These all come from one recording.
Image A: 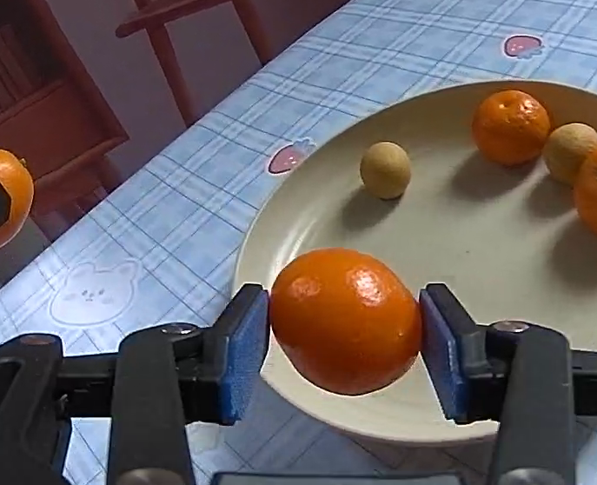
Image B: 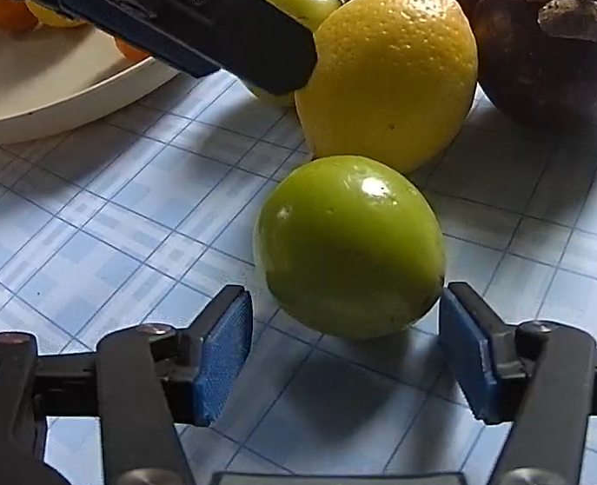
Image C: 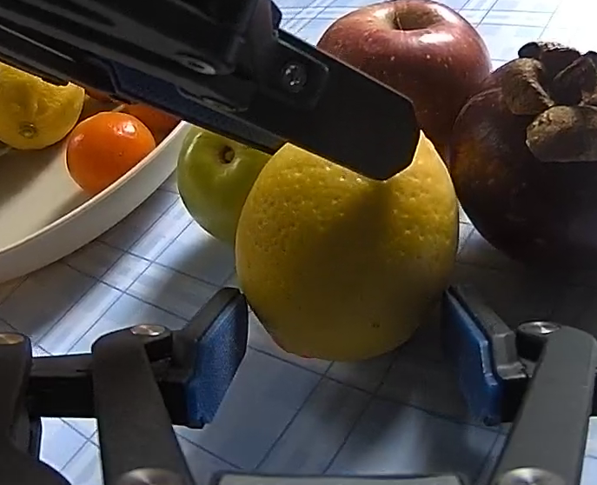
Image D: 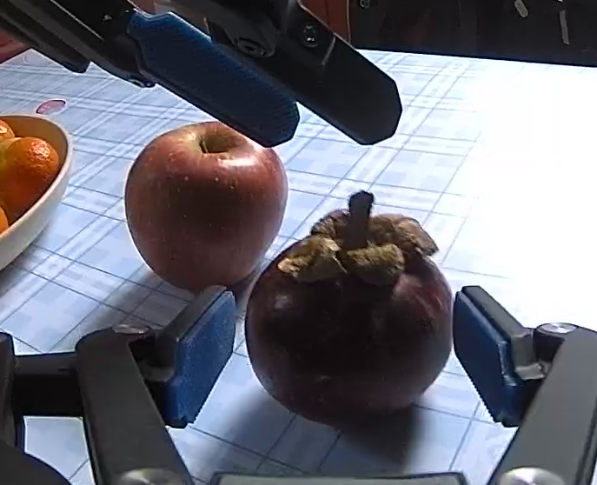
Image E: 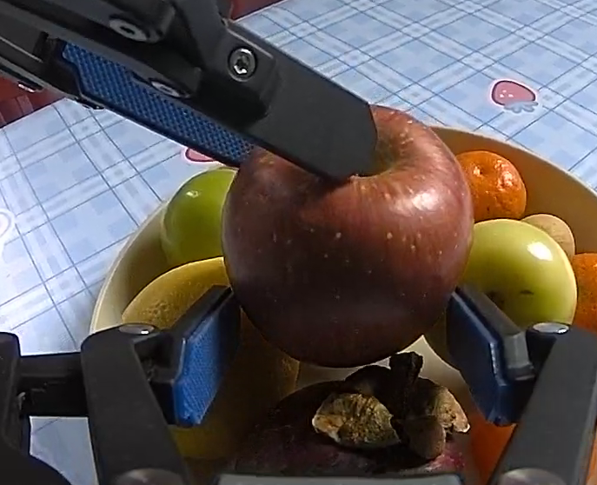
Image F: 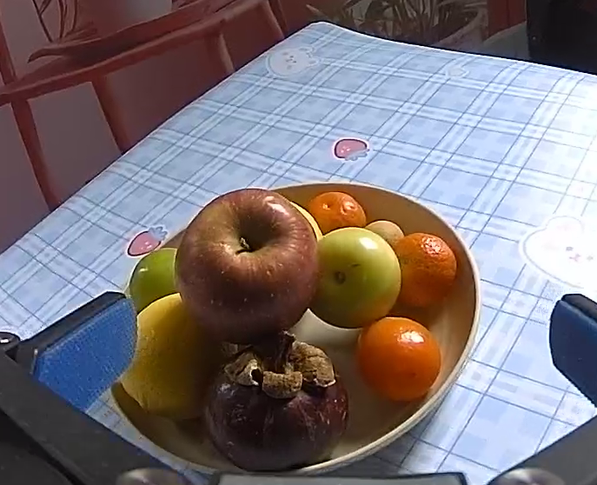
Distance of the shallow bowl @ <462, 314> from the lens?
30.3cm
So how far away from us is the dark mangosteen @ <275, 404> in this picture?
24.9cm
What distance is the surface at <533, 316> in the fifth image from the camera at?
16.9cm
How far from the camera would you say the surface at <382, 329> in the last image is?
28.8cm
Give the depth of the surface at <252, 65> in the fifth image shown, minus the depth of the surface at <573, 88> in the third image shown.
-3.2cm
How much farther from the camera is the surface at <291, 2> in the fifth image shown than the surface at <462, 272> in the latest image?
10.5cm
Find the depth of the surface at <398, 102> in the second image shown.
17.9cm
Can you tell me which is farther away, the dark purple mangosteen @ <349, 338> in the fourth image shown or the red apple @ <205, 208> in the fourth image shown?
The red apple
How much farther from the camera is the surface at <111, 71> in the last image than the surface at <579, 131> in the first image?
61.7cm
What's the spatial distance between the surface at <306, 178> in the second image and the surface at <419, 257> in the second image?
2.9cm
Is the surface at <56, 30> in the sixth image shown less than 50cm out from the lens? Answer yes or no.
No
